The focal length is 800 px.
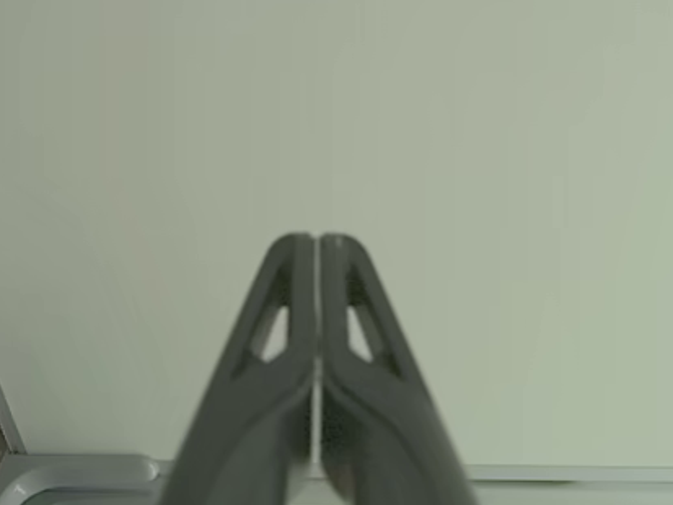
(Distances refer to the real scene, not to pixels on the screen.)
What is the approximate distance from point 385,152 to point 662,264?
280 millimetres

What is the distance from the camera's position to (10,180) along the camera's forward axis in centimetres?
72.4

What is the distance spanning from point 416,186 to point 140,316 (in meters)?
0.320

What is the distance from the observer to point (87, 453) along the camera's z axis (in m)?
0.951

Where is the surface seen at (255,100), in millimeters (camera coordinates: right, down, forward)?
(-68, -132, 667)

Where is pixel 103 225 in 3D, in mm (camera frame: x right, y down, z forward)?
(-223, -28, 752)

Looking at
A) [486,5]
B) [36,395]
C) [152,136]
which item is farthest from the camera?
[36,395]

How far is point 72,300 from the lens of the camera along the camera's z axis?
809 millimetres

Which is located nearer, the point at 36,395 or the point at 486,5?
the point at 486,5

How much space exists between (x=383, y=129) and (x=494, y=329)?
25.5 centimetres

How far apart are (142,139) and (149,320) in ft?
0.704

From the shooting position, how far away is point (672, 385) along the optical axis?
0.843m

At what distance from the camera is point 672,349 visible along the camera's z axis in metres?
0.811

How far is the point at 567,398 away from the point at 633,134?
1.049 feet

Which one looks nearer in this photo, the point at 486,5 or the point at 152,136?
the point at 486,5

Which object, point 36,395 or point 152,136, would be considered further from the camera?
point 36,395

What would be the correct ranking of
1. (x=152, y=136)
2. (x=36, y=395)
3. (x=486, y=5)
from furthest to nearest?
(x=36, y=395), (x=152, y=136), (x=486, y=5)

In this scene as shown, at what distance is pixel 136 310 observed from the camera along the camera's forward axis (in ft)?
2.669

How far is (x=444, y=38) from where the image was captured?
0.627m

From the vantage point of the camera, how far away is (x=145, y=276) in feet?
2.581

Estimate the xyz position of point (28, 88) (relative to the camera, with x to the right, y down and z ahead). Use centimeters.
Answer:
(-26.6, -14.4, 66.8)

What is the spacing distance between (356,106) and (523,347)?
32.1 centimetres

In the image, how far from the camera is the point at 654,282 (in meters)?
0.760
